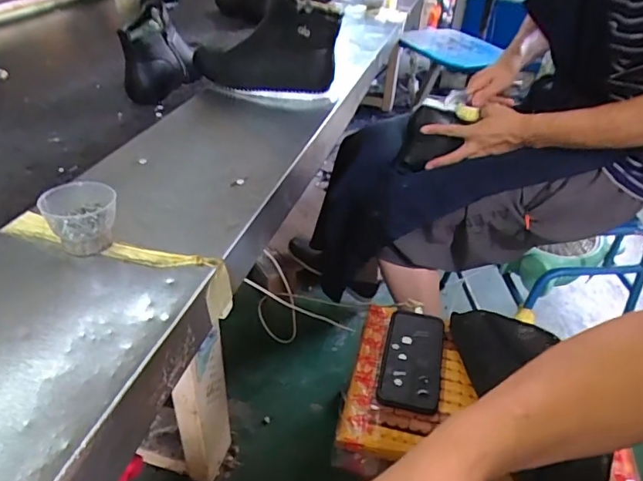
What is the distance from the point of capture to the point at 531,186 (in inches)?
34.96

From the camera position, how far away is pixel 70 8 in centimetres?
135.1

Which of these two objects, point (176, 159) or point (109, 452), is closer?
point (109, 452)

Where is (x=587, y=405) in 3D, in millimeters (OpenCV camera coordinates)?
(185, 115, 343)

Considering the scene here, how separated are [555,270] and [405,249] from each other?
343 millimetres

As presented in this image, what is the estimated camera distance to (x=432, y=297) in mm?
1525

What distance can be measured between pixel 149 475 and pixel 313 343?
0.505 meters

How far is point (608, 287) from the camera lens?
5.133ft

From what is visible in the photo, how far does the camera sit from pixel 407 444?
1.966ft

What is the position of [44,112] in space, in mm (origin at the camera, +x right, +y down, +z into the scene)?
(-440, -205, 796)

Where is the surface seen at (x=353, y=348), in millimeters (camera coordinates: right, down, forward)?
(86, 289, 1336)

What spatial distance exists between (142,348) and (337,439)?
315 mm

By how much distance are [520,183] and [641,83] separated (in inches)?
10.20

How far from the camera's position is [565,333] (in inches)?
57.33

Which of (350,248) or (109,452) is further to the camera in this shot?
(350,248)

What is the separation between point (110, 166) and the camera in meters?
0.605

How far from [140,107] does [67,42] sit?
61.2 centimetres

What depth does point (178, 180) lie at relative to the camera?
589mm

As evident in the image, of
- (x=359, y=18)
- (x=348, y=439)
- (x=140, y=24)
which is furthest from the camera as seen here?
(x=359, y=18)

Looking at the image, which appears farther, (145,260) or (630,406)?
(145,260)

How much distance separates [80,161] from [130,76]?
7.95 inches

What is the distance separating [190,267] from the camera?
45.9cm

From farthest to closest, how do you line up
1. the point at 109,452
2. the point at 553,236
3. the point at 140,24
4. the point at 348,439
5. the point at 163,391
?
1. the point at 553,236
2. the point at 140,24
3. the point at 348,439
4. the point at 163,391
5. the point at 109,452
